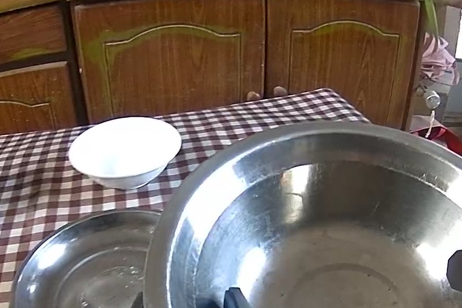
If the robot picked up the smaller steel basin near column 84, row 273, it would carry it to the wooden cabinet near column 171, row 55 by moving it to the right in the frame.
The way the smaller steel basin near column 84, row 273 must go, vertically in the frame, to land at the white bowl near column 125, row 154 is up.
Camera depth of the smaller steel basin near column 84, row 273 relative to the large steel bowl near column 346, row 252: farther.
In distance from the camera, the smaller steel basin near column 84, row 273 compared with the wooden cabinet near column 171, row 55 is closer.
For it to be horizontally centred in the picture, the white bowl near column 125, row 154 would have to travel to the right.
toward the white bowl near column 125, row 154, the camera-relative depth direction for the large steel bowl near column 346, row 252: farther
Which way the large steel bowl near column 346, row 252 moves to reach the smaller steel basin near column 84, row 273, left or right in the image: left.
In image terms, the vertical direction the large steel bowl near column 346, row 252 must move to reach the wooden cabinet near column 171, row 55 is up.
